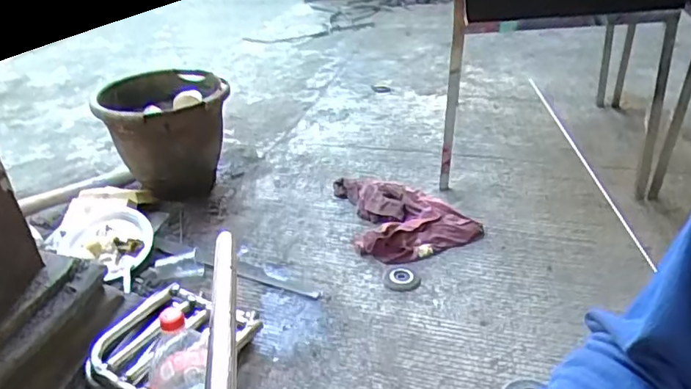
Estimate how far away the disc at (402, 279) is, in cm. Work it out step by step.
Opposite edges: (384, 279), (421, 279)
True size ≈ 8.2 cm
Apparent size = 421 − 384 = 37 px
Focal length ≈ 560 px
Distance = focal length × true size ÷ apparent size = 560 × 8.2 ÷ 37 = 124.1 cm
